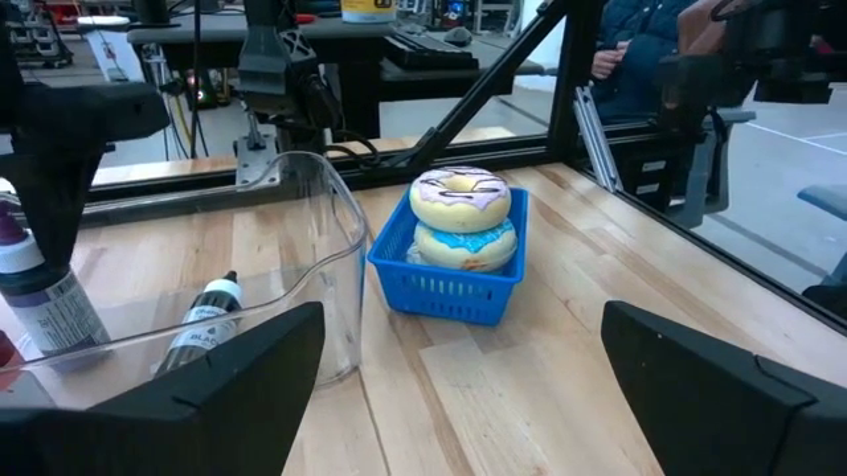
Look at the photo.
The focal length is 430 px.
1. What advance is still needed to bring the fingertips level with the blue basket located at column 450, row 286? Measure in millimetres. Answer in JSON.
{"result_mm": 187}
